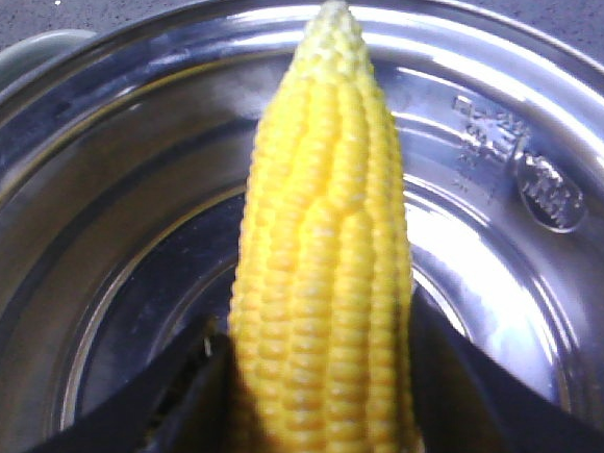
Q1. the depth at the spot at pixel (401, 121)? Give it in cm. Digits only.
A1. 18.3

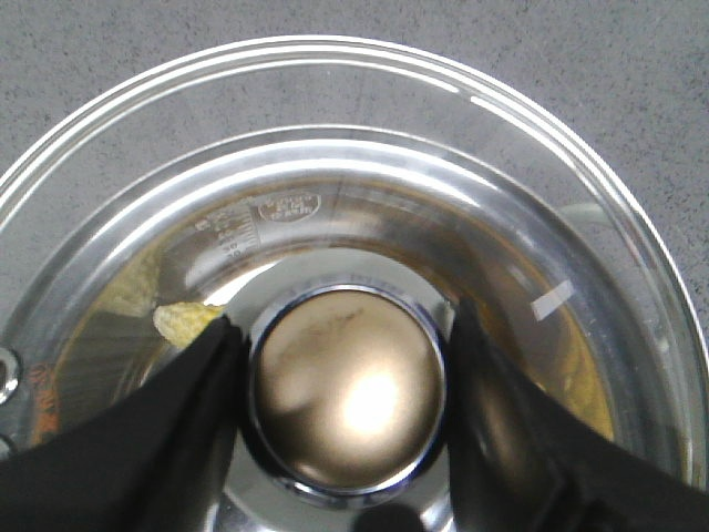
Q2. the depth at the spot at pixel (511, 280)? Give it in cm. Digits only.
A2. 23.1

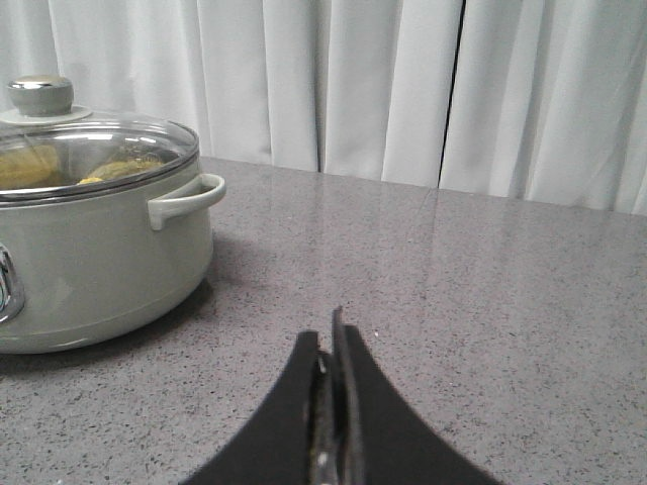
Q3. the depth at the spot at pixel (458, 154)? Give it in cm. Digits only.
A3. 74.5

